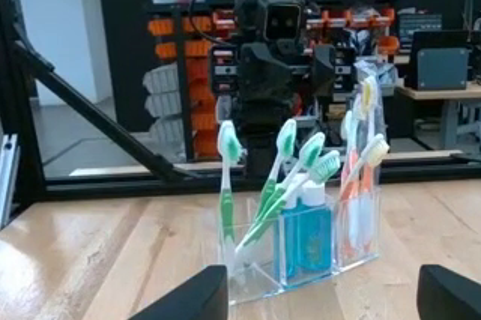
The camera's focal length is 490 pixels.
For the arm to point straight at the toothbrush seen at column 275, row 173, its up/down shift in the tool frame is 7.6 centimetres down.
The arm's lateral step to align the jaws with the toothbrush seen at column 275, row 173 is 1.1 centimetres to the left.
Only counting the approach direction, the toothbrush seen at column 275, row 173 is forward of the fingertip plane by 32.7 centimetres.
